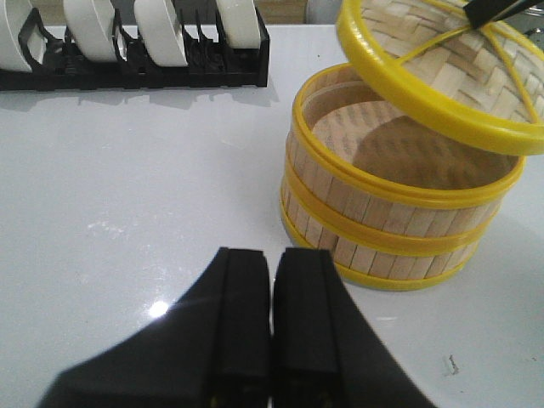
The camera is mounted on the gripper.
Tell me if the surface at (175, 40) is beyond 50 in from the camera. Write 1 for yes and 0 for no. 0
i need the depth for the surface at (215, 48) roughly 0.69 m
